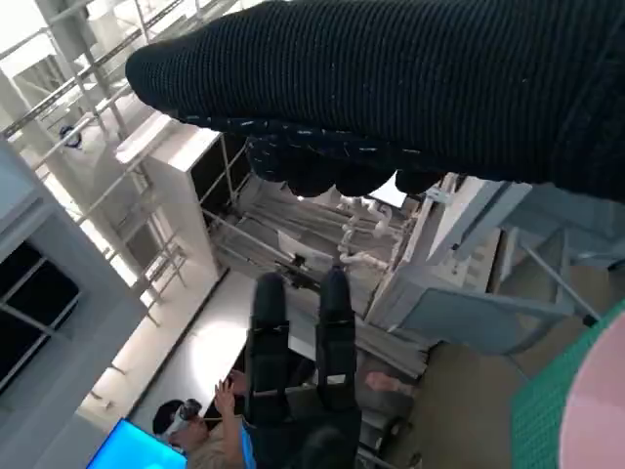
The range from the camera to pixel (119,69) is two hundred fifty-seven centimetres.
